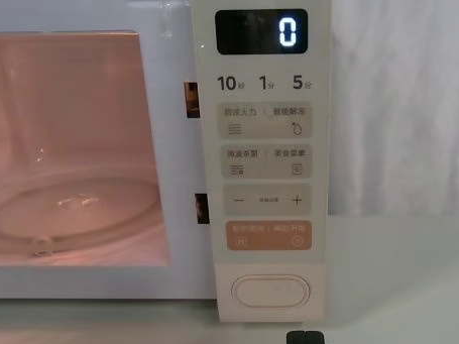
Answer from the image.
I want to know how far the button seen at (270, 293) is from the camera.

I'd say 29.1 cm.

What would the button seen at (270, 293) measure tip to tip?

I'd put the button seen at (270, 293) at 5.7 cm.

